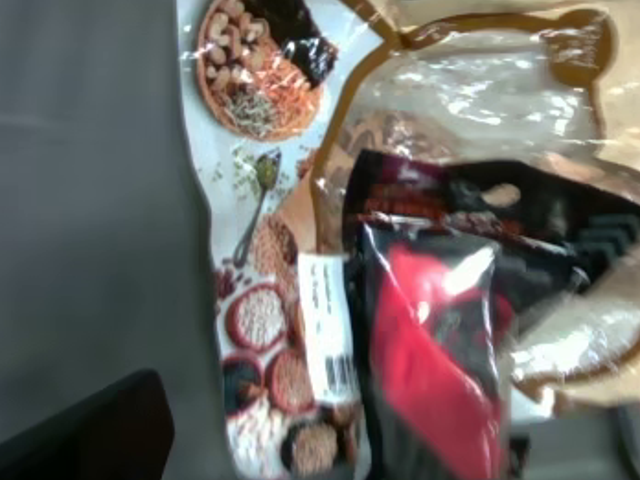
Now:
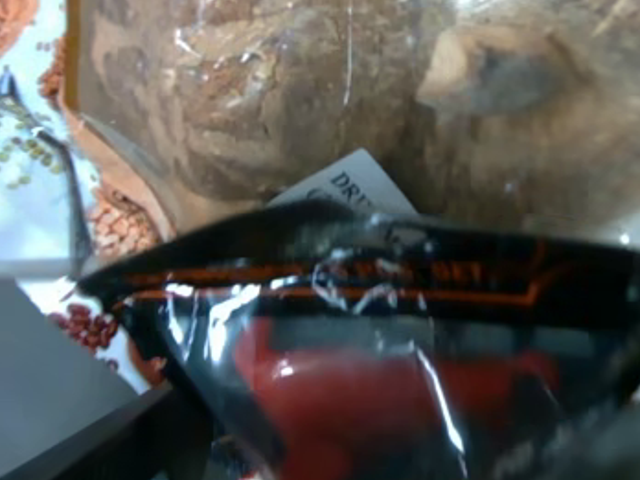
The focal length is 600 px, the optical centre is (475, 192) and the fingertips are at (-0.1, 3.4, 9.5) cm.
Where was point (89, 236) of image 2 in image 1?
[251, 238]
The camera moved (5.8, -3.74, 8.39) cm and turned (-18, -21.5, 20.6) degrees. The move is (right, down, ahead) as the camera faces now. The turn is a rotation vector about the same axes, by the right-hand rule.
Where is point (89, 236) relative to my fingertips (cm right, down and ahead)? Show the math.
Match in image 1: (251, 238)
Lens distortion: small
With the camera's turn undone = (251, 238) rotated by (18, 21.5, -20.6) degrees = (477, 85)
Parallax in x = 477 - 89 = 388 px
Pixels from centre = 477 - 475 = 2 px
Depth = (focal length × move right - pixels from centre × move ahead) / parallax = (600 × 5.8 - 2 × 8.39) / 388 = (3480 - 16.78) / 388 = 3463.22 / 388 = 8.9 cm
Right of the camera = (x - centre x) × depth / focal length = (89 - 475) × 8.9 / 600 = -5.7 cm
Down from the camera = (y - centre y) × depth / focal length = (236 - 192) × 8.9 / 600 = 0.7 cm
Offset = (right, down, depth) - fingertips = (-5.7, 0.7, 8.9) - (-0.1, 3.4, 9.5) = (-5.6, -2.7, -0.6) cm
Between the fingers? no
